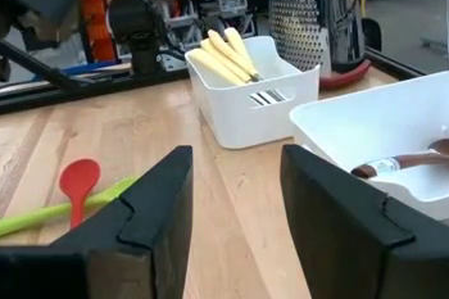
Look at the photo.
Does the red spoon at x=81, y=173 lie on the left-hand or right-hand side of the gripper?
left

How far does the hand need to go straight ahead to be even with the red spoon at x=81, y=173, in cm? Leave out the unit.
29.3

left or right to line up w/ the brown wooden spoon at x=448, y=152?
right

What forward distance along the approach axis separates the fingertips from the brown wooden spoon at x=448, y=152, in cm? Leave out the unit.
25.6

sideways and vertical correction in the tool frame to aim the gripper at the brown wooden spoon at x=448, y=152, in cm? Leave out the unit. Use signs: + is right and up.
[23.1, -13.5]

